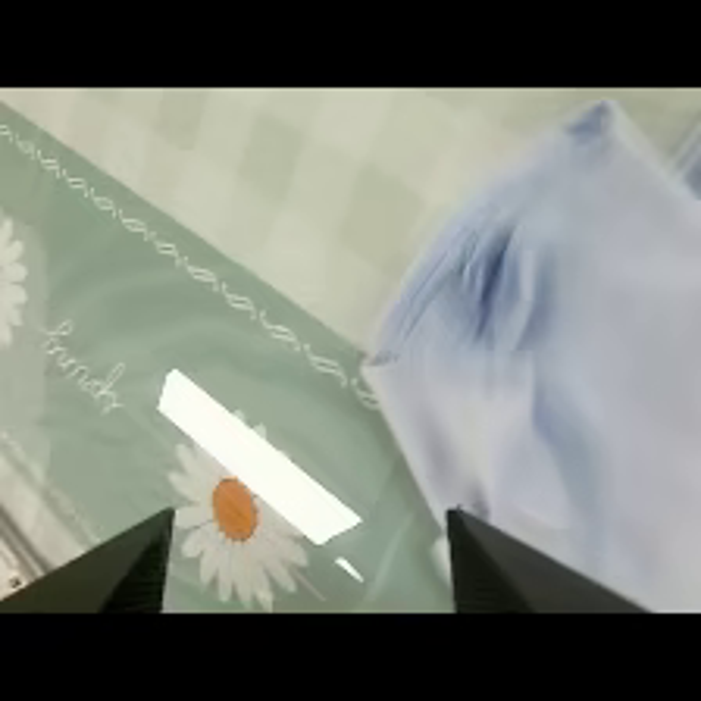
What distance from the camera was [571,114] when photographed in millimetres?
278

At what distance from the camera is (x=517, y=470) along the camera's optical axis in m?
0.314

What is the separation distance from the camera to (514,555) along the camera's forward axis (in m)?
0.161

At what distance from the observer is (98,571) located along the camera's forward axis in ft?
0.491

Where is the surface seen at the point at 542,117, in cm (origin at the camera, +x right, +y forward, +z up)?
(9.4, 28.4, 10.8)

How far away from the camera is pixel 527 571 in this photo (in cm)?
15.1

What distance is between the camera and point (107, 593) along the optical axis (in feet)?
0.474

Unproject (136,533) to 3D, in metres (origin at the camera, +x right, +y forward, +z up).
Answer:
(-0.041, 0.175, -0.035)

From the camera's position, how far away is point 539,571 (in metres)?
0.151

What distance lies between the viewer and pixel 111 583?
0.146 m

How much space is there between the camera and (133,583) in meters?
0.160
